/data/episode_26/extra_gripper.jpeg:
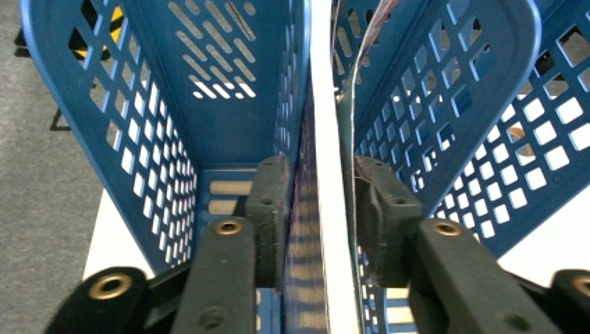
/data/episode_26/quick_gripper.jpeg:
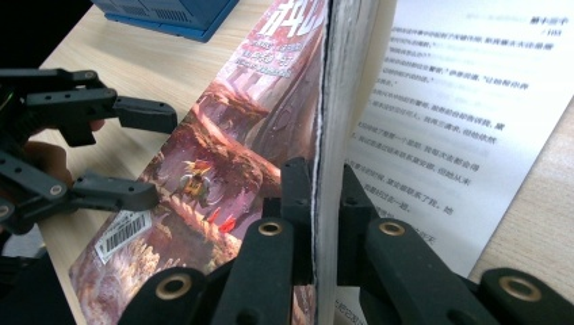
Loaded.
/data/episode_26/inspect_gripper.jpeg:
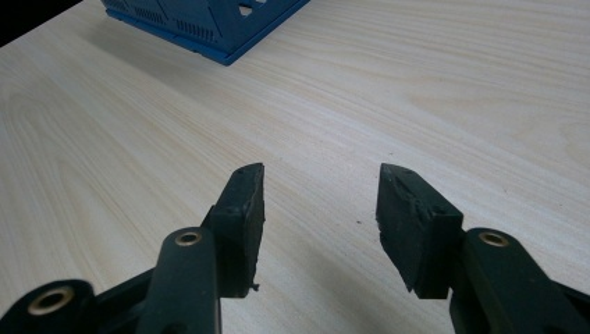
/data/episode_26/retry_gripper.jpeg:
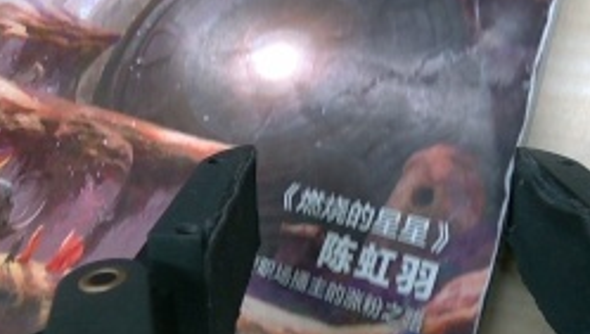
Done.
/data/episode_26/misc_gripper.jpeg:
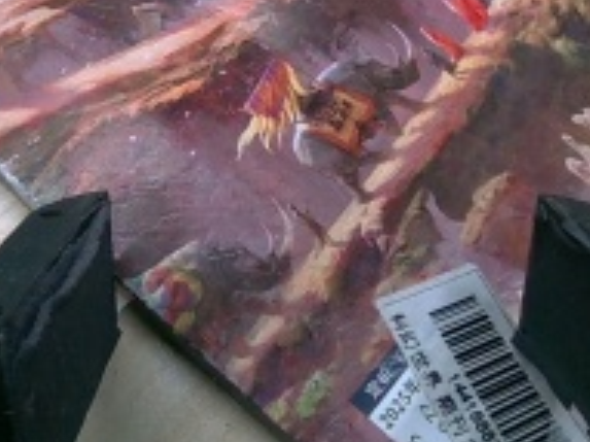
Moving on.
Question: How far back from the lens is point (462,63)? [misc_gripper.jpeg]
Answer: 14.5 cm.

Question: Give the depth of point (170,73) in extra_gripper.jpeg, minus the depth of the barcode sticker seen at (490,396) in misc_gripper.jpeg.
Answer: 10.6 cm.

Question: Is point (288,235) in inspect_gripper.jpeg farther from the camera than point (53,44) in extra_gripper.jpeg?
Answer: Yep.

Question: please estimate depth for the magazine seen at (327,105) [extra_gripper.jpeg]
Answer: 7.6 cm.

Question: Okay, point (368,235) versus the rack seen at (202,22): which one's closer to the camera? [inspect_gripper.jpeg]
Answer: Point (368,235).

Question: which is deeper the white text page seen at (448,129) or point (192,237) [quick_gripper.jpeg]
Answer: Point (192,237).

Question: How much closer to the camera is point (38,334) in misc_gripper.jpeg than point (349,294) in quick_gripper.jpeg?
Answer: 3.2 cm.

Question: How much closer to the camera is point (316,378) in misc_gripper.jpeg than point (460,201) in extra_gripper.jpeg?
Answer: 17.0 cm.

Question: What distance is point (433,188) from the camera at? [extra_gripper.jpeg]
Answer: 16.9 cm.

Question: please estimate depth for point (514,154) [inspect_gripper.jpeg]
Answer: 15.0 cm.

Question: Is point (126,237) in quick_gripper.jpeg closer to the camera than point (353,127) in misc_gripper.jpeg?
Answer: Nope.

